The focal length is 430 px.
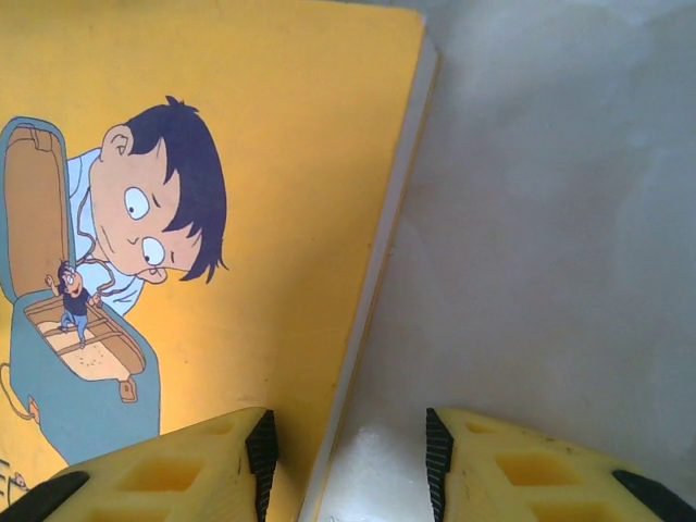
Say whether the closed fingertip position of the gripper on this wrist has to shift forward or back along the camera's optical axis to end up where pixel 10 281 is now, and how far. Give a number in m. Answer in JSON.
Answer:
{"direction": "forward", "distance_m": 0.029}

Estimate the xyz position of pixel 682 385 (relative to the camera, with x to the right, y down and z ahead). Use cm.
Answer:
(5.7, 2.1, 7.3)

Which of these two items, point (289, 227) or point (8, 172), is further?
point (8, 172)

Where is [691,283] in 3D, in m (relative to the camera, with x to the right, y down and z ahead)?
(0.057, 0.003, 0.070)

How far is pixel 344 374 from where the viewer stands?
0.287ft

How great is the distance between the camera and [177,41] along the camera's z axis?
0.088 metres

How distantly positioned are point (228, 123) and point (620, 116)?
72 millimetres

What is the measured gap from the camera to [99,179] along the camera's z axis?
0.335ft

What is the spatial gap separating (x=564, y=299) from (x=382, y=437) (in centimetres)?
5.0

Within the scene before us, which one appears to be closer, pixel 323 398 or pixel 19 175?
pixel 323 398

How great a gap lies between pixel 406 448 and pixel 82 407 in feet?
0.294

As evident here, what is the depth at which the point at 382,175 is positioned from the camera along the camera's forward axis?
7.7 centimetres

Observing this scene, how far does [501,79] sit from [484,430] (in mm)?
64

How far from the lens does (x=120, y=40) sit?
9.4 centimetres

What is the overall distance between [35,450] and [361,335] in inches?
4.46

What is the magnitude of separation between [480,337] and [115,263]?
8.7 centimetres

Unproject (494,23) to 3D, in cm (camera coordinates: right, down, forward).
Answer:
(2.6, -4.4, 7.7)

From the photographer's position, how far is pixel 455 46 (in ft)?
0.262

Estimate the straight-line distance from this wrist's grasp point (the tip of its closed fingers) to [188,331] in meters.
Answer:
0.042

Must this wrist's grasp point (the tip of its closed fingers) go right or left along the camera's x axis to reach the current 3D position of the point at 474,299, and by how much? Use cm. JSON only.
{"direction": "right", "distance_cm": 2.4}

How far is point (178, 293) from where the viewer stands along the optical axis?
0.097m

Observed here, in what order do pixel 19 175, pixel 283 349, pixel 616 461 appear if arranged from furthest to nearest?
1. pixel 19 175
2. pixel 283 349
3. pixel 616 461

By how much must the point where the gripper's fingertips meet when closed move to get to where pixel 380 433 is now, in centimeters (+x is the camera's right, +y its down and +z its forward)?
(0.7, 0.3, 0.4)

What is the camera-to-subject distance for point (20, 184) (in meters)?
0.115

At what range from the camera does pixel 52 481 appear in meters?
0.061

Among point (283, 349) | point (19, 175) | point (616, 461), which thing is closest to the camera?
point (616, 461)
